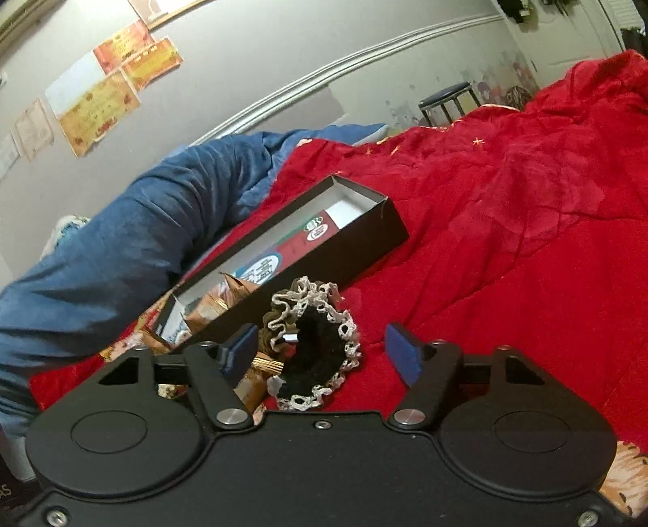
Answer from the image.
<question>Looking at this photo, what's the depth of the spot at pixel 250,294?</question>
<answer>9.6 in</answer>
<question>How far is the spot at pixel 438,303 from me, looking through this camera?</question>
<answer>6.3 in</answer>
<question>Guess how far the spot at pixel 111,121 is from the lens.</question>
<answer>39.6 in</answer>
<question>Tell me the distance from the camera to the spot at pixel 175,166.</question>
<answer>28.7 in</answer>
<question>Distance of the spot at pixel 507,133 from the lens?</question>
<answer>11.8 in</answer>
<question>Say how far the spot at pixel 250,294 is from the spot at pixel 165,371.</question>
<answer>6.4 in</answer>
